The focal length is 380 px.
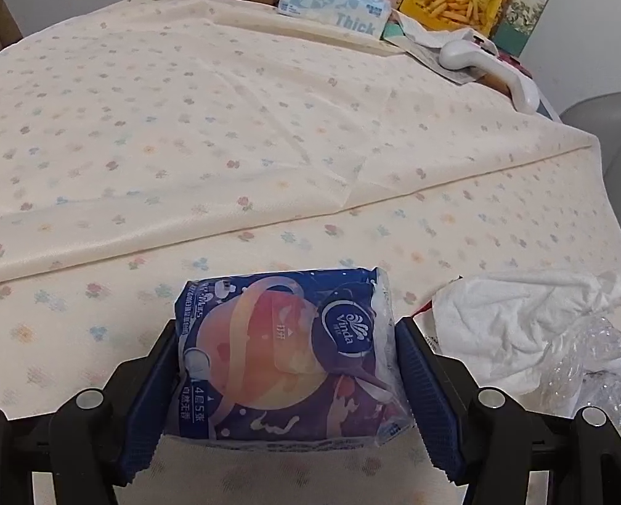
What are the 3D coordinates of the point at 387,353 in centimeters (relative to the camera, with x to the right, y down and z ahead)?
(2.2, 2.9, 10.6)

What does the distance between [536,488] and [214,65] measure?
1.249ft

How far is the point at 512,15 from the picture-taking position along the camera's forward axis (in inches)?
25.66

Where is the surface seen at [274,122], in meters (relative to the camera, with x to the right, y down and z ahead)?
(-0.025, -0.093, 0.259)

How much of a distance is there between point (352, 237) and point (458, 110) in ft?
0.673

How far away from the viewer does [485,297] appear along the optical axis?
177mm

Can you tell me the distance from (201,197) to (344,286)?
0.099 meters

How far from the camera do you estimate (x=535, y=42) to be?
28.68 inches

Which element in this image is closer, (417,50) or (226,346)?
(226,346)

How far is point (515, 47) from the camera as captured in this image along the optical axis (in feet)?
2.333

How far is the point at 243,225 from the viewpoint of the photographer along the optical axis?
190 millimetres

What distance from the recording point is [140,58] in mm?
280

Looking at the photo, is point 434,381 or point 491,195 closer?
point 434,381

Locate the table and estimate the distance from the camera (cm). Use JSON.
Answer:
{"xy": [105, 153], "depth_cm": 20.1}

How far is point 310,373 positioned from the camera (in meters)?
0.098

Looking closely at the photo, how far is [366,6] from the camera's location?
39.0 cm

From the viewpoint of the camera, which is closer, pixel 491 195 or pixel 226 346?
pixel 226 346

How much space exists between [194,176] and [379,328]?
0.477 ft
